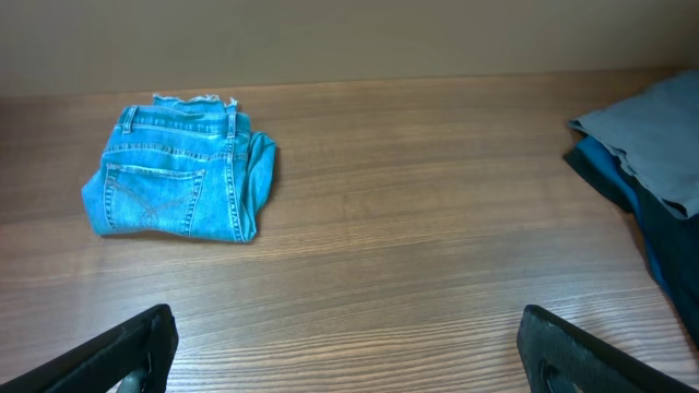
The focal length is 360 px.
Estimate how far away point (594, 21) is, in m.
0.696
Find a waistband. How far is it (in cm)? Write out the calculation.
Position in the image: (200, 115)
Edge pixels: (123, 113), (235, 115)
Span in the image = √((235 - 123)² + (115 - 113)²) = 112 px
Physical span ≈ 16.9 cm
Depth = focal length · physical span / span in the image = 360 · 16.9 / 112 = 54.3 cm
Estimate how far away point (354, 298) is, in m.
0.510
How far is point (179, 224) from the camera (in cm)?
50.1
